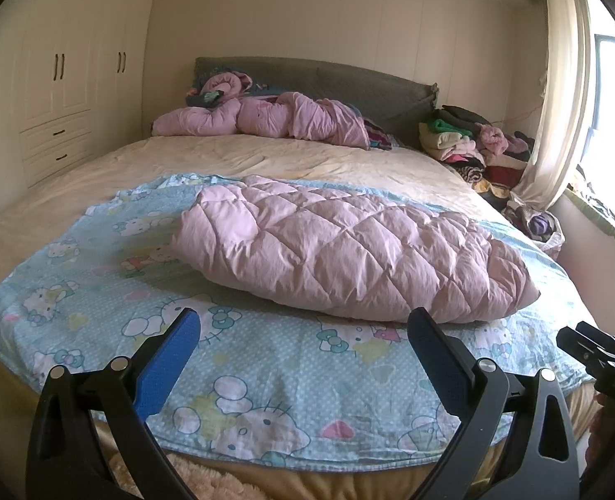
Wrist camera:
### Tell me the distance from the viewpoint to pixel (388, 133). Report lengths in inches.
74.4 inches

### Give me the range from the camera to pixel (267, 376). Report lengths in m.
0.243 metres

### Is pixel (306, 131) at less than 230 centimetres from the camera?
yes

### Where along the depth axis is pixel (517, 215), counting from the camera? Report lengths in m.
1.343 metres

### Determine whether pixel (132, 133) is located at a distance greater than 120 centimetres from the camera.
yes

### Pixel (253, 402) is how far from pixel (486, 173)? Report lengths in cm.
201.7 centimetres

